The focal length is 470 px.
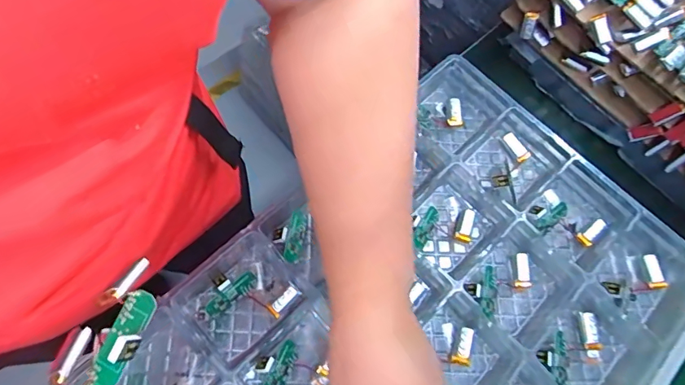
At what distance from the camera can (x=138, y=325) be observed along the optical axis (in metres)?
0.225

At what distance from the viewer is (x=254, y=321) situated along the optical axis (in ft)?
1.260

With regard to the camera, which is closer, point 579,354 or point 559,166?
point 579,354

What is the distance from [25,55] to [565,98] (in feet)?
1.917

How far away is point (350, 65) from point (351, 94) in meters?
0.017

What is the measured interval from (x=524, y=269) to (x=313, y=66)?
0.897 feet

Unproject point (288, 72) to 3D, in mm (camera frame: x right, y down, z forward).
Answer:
(-36, -78, 302)

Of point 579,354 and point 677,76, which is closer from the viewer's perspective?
point 579,354

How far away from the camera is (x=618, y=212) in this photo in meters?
0.467

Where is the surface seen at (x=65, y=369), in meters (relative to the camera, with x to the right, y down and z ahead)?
(-0.149, 0.095, 0.238)

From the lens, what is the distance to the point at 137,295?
9.01 inches

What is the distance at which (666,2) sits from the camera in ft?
1.682

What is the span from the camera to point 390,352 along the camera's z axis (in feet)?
0.905

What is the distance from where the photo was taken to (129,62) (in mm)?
165

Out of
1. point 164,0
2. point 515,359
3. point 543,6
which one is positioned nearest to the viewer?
point 164,0

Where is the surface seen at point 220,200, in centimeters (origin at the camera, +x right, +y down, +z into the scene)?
(-12.8, 0.9, 47.1)

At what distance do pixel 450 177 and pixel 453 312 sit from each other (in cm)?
12.6

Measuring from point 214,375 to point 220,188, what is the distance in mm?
177

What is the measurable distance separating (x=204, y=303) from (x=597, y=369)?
1.119ft

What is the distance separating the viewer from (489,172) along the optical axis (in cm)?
48.3

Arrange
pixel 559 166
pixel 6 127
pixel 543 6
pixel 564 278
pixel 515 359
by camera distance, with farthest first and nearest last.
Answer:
pixel 543 6
pixel 559 166
pixel 564 278
pixel 515 359
pixel 6 127

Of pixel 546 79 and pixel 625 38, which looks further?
pixel 546 79

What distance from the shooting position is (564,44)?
0.545m
